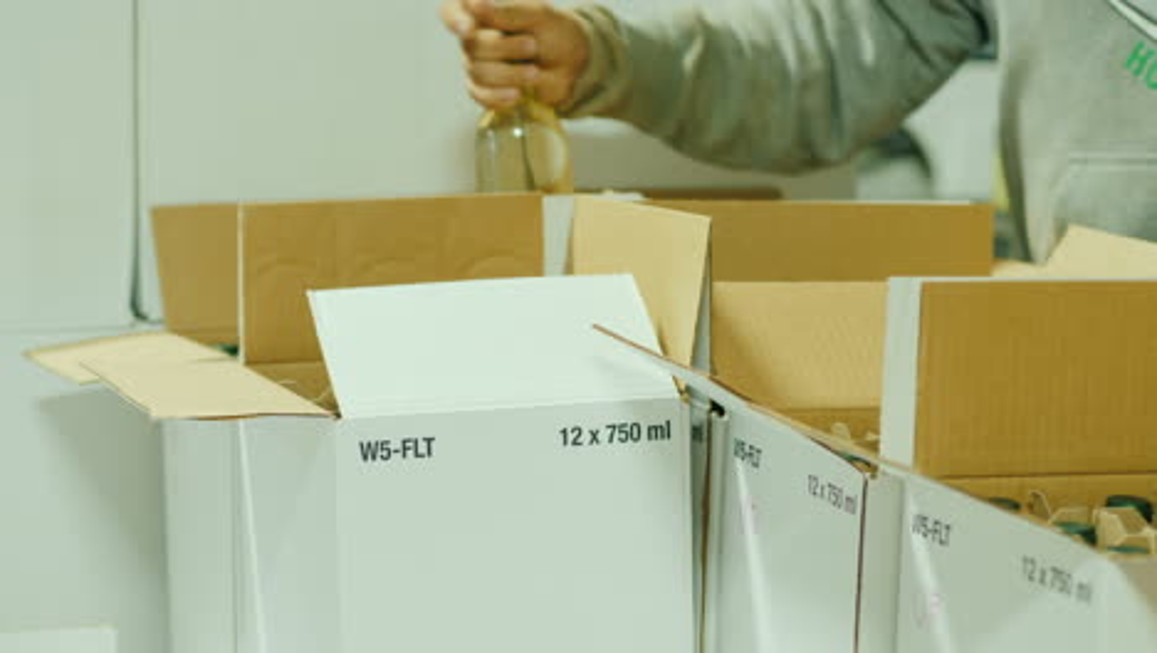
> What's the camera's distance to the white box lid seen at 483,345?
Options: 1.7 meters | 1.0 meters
1.7 meters
